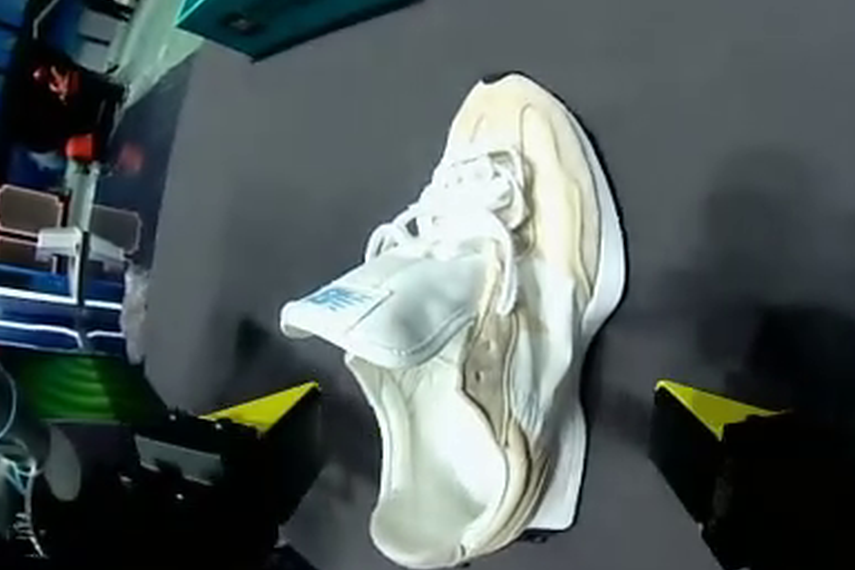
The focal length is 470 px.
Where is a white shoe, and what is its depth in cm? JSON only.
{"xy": [475, 301], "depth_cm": 20.2}
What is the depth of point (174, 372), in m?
0.653
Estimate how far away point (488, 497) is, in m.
0.203
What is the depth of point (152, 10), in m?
4.757
